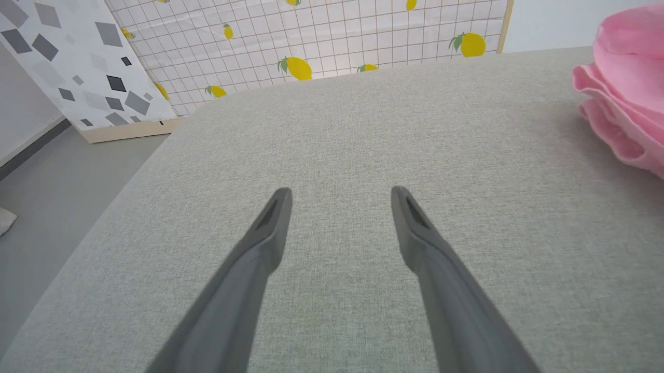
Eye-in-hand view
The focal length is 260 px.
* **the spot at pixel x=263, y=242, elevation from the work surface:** 4.2 inches
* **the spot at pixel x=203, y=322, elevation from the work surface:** 4.7 inches
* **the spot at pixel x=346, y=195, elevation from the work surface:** 0.0 inches
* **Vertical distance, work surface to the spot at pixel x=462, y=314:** 4.1 inches
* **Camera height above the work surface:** 6.8 inches
